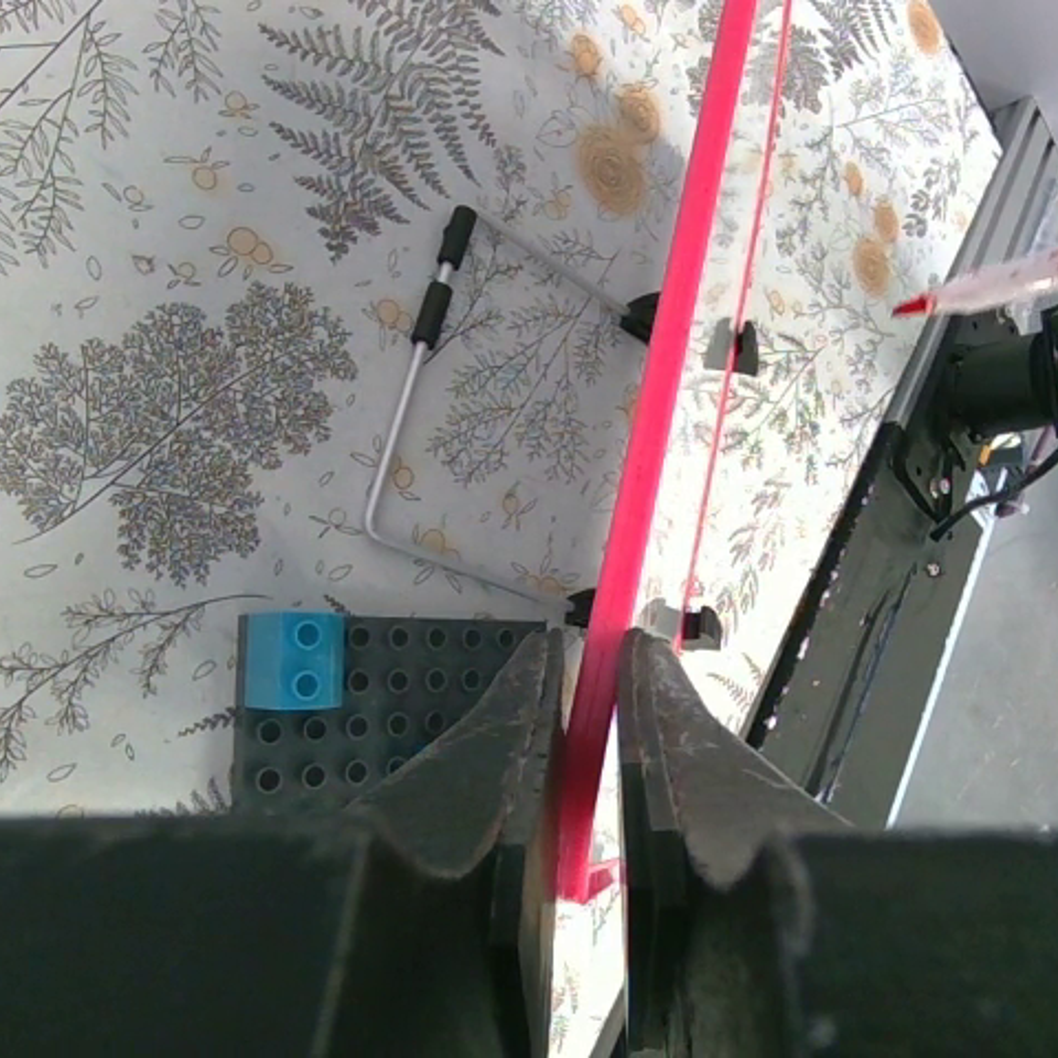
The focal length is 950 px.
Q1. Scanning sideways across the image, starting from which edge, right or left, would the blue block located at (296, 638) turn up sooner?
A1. Left.

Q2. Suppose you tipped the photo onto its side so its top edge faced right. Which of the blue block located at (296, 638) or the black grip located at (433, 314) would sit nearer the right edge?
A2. The black grip.

